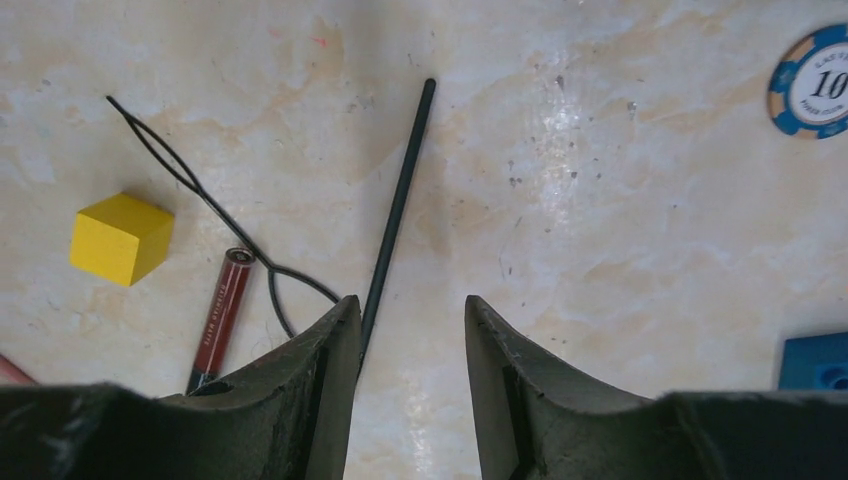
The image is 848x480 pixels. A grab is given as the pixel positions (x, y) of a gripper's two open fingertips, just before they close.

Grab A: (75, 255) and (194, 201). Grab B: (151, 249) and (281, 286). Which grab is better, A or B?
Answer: A

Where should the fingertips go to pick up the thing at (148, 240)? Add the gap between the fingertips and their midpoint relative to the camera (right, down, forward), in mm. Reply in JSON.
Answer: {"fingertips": [[74, 206], [192, 260]], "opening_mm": 53, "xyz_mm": [-126, -4, 186]}

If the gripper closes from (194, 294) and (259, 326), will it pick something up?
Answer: Yes

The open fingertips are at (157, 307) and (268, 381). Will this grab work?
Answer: Yes

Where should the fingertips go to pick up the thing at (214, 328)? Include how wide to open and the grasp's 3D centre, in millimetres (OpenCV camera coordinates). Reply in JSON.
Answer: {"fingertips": [[189, 303], [260, 330]], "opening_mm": 35, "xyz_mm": [-95, 36, 206]}

